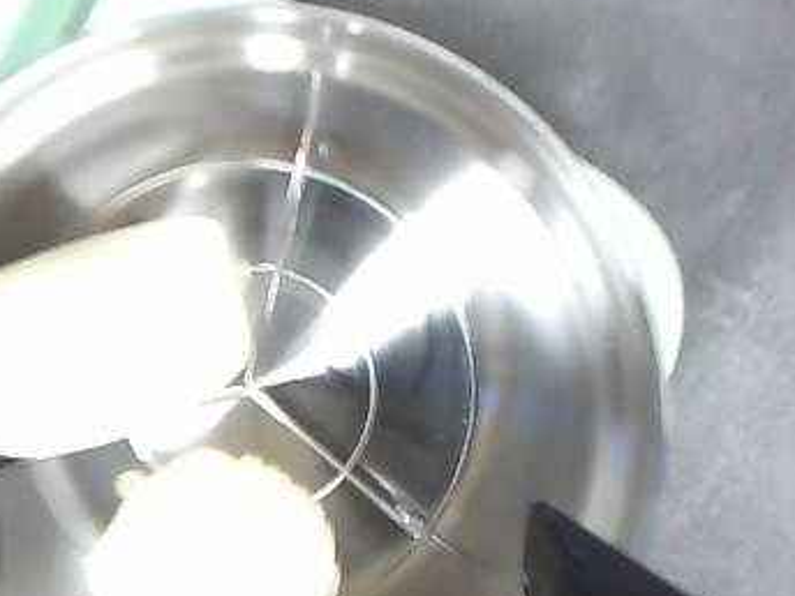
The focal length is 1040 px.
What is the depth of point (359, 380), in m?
0.248
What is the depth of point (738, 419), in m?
0.326
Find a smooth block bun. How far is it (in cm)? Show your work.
Pixel: (93, 333)
Edges: (68, 244), (137, 428)
Span in the image = √((137 - 68)² + (428 - 244)²) = 197 px
Real span ≈ 3.9 cm
Distance from the camera = focal length · real span / span in the image = 1040 · 3.9 / 197 = 20.6 cm
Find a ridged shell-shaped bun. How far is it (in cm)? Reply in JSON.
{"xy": [206, 580], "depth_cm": 21.7}
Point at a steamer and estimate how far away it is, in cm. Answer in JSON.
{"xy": [516, 204], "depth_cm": 18.8}
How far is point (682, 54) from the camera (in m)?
0.324
